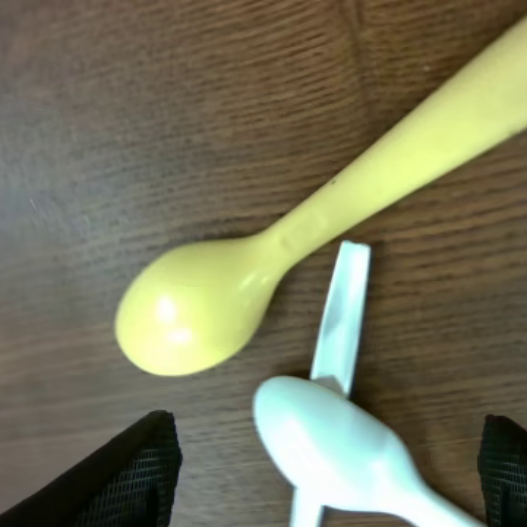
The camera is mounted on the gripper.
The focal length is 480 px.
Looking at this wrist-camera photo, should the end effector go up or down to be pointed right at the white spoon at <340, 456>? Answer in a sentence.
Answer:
Nudge it down.
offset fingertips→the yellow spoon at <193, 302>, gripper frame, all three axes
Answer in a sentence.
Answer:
That's 3.6 centimetres to the left, 0.9 centimetres up and 3.8 centimetres forward.
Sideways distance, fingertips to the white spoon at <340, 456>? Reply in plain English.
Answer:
0.3 centimetres to the right to line up with the white spoon at <340, 456>.
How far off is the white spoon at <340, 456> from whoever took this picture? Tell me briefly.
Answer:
Around 13.0 centimetres.
